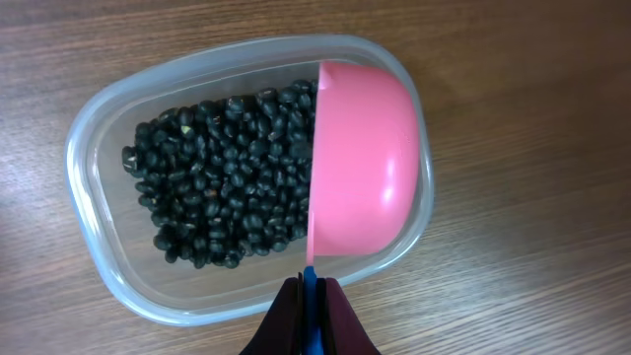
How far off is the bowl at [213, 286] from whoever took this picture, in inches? 8.7 in
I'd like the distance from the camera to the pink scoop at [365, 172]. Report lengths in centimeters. 9.6 cm
